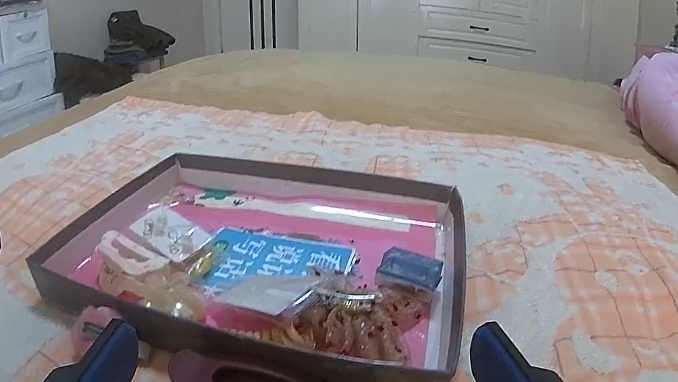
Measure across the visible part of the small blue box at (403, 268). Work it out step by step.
True size ≈ 4.3 cm
Edges: (379, 265), (442, 273)
Apparent size = √((442 - 379)² + (273 - 265)²) = 64 px
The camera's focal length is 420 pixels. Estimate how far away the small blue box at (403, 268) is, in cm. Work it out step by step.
Depth = focal length × true size / apparent size = 420 × 4.3 / 64 = 28.2 cm
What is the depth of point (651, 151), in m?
0.646
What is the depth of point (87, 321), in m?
0.218
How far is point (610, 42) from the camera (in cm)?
200.0
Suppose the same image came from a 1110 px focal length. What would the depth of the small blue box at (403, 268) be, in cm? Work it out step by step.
Depth = focal length × true size / apparent size = 1110 × 4.3 / 64 = 74.6 cm
